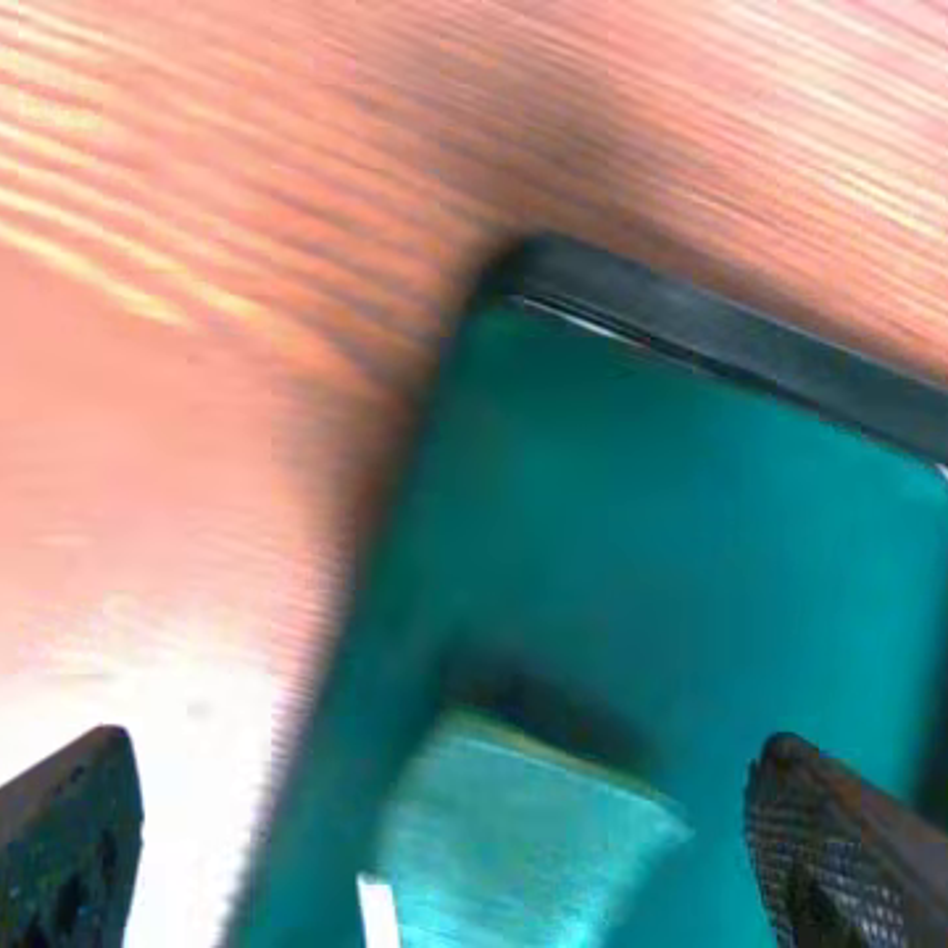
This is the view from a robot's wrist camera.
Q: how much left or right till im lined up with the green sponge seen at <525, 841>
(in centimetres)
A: right: 2.1 cm
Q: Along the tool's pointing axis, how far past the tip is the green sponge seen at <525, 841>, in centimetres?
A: about 8.2 cm
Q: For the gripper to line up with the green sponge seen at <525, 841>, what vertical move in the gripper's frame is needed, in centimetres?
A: down: 10.5 cm
